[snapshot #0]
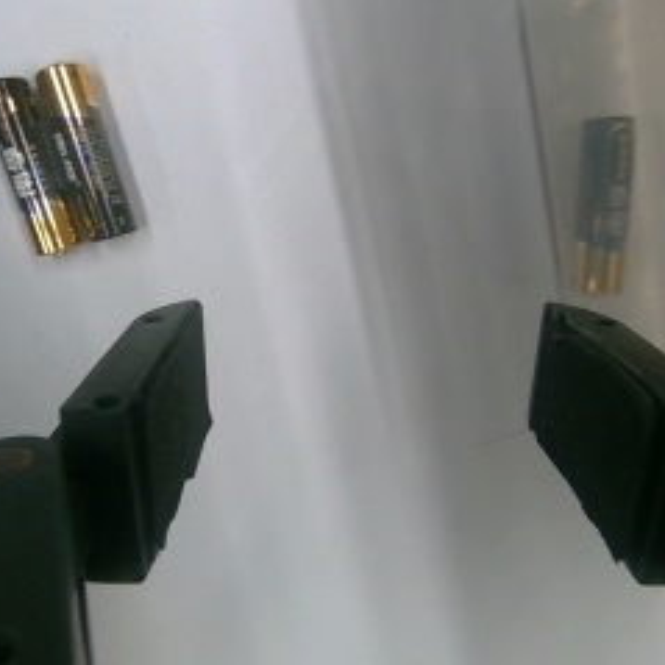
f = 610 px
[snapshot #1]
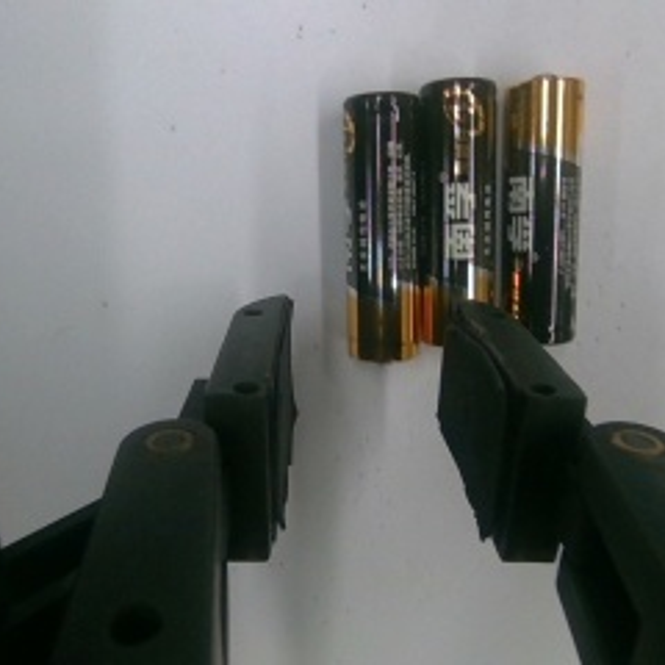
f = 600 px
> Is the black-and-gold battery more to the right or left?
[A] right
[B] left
[A] right
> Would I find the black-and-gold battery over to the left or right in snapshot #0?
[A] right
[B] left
[B] left
